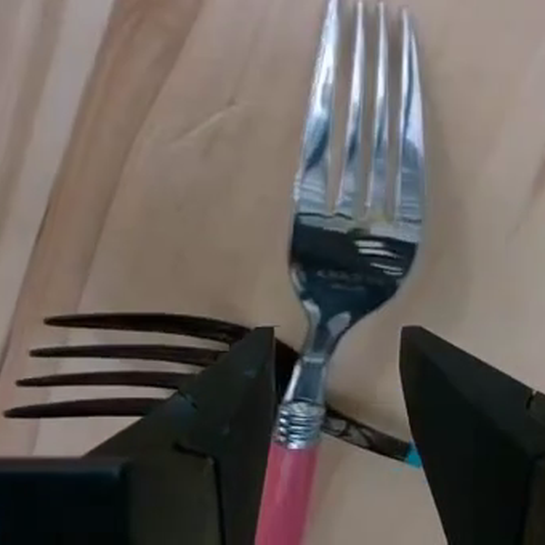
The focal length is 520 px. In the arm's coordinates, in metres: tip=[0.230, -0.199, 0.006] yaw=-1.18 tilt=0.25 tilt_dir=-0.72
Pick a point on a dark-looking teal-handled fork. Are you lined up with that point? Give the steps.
Dark-looking teal-handled fork: pixel (137, 379)
Going straight down, the gripper lands at: (340, 346)
Error right in the image: about -0.044 m
Error up in the image: about -0.009 m
Image right, in the arm's axes = (cos(yaw), sin(yaw)) = (cos(-1.18), sin(-1.18)) = (0.381, -0.925)
Image up, in the arm's axes = (-sin(yaw), cos(yaw)) = (0.925, 0.381)
Move = error right * image right + error up * image up = -0.044 * (0.381, -0.925) + (-0.009) * (0.925, 0.381) = (-0.025, 0.037) m
Target = tip + move = (0.230, -0.199) + (-0.025, 0.037) = (0.205, -0.162) m
Length of the move = sqrt((-0.025)^2 + 0.037^2) = 0.045 m
Lined up (within 0.02 m)? 0.045 >= 0.02, so no
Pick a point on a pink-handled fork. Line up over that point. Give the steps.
Pink-handled fork: pixel (345, 209)
Going straight down, the gripper lands at: (340, 346)
Error right in the image: about 0.000 m
Error up in the image: about 0.029 m
Image right, in the arm's axes = (cos(yaw), sin(yaw)) = (cos(-1.18), sin(-1.18)) = (0.381, -0.925)
Image up, in the arm's axes = (-sin(yaw), cos(yaw)) = (0.925, 0.381)
Move = error right * image right + error up * image up = 0.000 * (0.381, -0.925) + 0.029 * (0.925, 0.381) = (0.027, 0.011) m
Target = tip + move = (0.230, -0.199) + (0.027, 0.011) = (0.257, -0.188) m
Length of the move = sqrt(0.027^2 + 0.011^2) = 0.029 m
Lined up before the move (within 0.02 m)? 0.029 >= 0.02, so no
